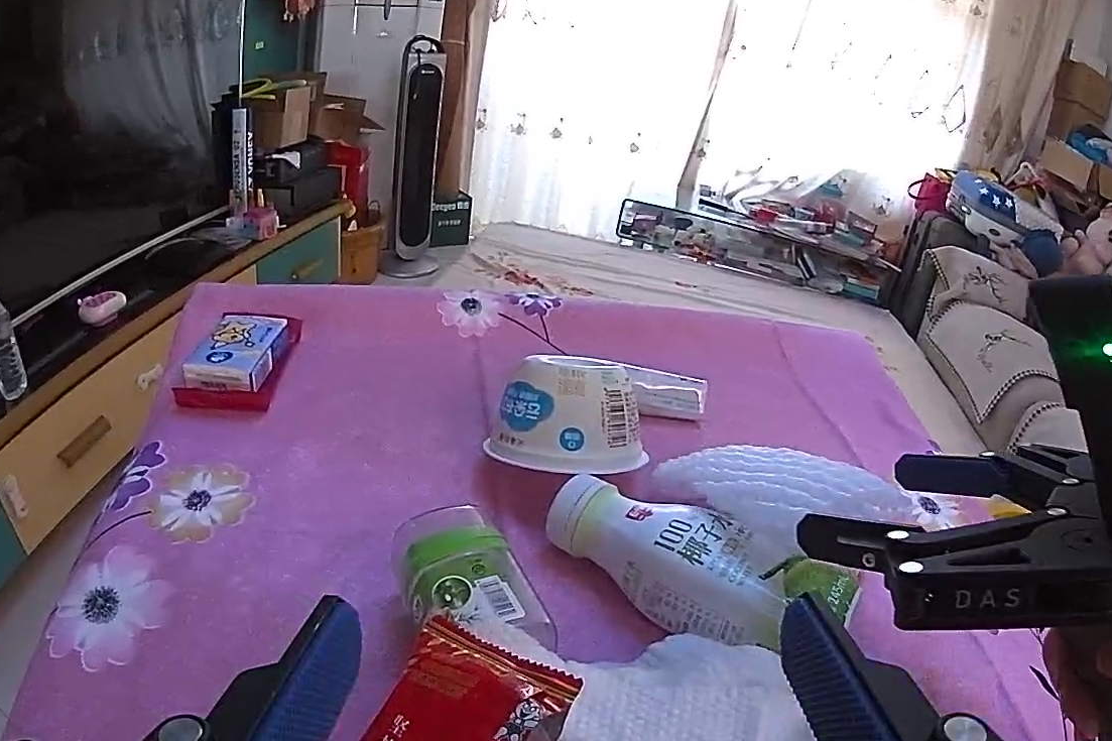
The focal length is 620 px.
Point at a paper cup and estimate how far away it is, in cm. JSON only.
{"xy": [566, 415], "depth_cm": 31.4}
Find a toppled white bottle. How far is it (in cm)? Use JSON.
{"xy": [695, 571], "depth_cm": 25.3}
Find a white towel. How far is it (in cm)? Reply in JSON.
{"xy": [700, 721], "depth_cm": 19.6}
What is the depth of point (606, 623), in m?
0.283
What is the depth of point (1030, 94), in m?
1.958
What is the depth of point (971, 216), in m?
1.942
